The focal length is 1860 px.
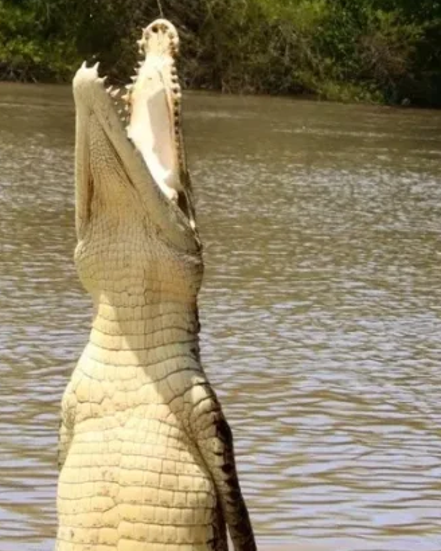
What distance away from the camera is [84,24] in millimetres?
35866

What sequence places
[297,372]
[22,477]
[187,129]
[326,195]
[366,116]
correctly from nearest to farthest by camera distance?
[22,477] → [297,372] → [326,195] → [187,129] → [366,116]

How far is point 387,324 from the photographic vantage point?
1006 centimetres

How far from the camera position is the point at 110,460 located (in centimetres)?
389

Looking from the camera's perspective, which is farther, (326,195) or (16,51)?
(16,51)

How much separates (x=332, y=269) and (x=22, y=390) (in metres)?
4.46

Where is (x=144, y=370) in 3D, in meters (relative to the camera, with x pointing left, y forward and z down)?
(0.16, 3.94, 0.20)

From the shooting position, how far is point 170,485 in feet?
12.7

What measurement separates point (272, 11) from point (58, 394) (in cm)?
2832

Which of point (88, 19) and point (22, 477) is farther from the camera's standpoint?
point (88, 19)

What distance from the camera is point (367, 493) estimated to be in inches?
263

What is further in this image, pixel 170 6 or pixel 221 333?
pixel 170 6

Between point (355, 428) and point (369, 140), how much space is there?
17.3 metres

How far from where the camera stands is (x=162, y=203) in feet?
12.8

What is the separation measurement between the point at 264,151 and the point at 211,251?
29.4ft

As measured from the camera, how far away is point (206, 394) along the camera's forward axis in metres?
3.93

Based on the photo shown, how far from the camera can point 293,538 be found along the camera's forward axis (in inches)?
241

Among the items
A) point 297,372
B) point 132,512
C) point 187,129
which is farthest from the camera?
point 187,129

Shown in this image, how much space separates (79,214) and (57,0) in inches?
1263

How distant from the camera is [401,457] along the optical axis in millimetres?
7193

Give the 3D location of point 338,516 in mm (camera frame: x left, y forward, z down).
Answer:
(-397, 6382, 816)

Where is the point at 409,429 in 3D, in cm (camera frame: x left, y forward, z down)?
(-77, 766, 62)

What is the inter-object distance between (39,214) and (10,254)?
2095 millimetres
